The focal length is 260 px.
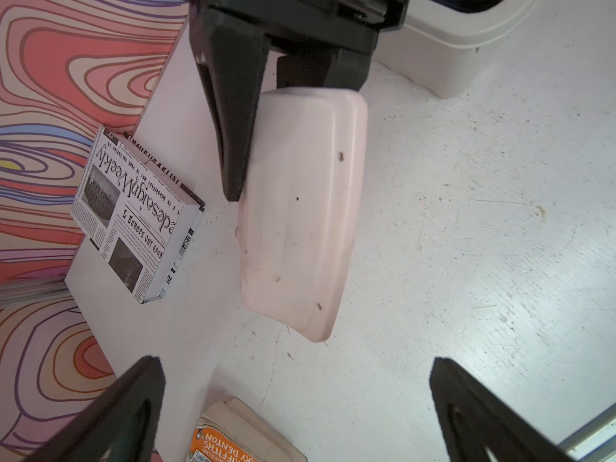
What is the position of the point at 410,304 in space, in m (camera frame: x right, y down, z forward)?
(0.117, 0.078, 0.294)

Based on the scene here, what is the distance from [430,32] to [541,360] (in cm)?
29.1

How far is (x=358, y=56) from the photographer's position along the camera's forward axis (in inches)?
4.43

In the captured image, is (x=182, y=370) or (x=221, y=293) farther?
(x=182, y=370)

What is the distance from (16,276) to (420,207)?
77.1 cm

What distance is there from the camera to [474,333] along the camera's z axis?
0.27m

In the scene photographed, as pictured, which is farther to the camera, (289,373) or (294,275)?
(289,373)

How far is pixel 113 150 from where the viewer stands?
44.0 centimetres

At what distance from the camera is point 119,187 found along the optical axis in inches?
17.11

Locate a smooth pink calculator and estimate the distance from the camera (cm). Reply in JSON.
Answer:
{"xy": [297, 215], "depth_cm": 12.0}

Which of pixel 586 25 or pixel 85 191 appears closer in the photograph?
pixel 586 25

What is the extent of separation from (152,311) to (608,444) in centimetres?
59.2

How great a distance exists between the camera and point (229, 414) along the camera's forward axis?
349mm

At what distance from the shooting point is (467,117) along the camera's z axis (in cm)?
27.0

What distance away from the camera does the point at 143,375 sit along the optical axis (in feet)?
0.26

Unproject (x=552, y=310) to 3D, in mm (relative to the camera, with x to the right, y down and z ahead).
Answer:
(232, 70, 244)

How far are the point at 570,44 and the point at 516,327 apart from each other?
256 mm

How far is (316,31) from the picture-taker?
3.94 inches
